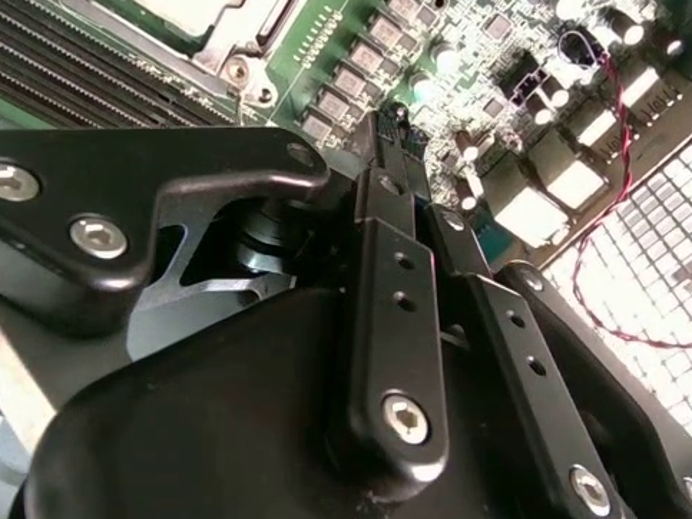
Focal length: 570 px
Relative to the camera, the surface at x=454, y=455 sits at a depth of 79 mm.
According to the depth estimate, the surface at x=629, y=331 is 169 mm from the camera.
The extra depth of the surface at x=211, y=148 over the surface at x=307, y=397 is 32 mm.
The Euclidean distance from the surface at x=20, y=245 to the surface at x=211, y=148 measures 45 mm.
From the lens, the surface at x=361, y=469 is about 66 mm away.
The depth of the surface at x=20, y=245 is 70 mm.
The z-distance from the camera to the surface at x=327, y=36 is 197 mm.
